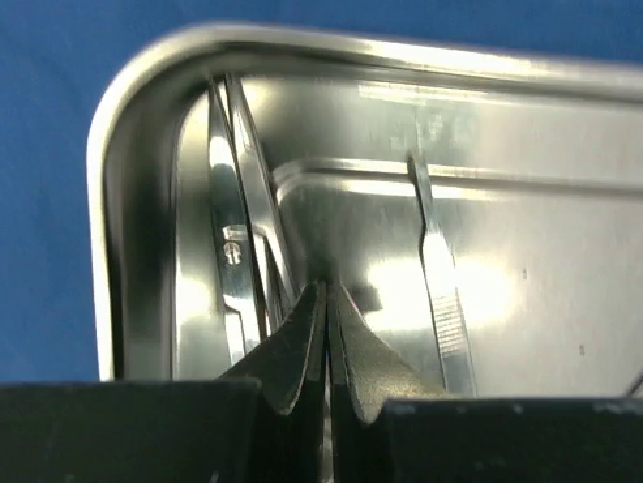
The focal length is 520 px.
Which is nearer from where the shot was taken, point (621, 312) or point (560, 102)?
point (560, 102)

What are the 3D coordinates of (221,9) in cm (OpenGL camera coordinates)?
(-2.7, 6.1, -13.5)

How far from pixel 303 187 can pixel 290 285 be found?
0.097ft

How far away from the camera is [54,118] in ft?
0.46

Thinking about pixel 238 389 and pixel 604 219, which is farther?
pixel 604 219

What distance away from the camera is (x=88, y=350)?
6.36 inches

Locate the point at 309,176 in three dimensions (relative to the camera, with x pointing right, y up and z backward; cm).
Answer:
(-0.3, 1.9, -15.1)

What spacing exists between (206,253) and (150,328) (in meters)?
0.03

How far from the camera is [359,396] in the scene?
0.236ft

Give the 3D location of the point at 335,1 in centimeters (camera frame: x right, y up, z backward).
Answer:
(0.4, 6.5, -13.7)

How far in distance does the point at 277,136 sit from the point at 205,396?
120 millimetres

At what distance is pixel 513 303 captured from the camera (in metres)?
0.17

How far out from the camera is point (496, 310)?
168 mm

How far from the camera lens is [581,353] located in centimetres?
17.6

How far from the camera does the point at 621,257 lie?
166 millimetres

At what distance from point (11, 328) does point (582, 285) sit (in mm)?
182

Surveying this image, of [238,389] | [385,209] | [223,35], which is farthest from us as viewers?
[385,209]

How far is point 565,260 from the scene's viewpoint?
16.5 centimetres

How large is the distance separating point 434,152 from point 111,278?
0.332 feet

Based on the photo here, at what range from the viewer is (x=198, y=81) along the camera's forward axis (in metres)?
0.14

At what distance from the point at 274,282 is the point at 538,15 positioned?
108mm

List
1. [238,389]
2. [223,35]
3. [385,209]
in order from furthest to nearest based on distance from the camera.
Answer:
1. [385,209]
2. [223,35]
3. [238,389]

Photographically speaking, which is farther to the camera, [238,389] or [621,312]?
[621,312]
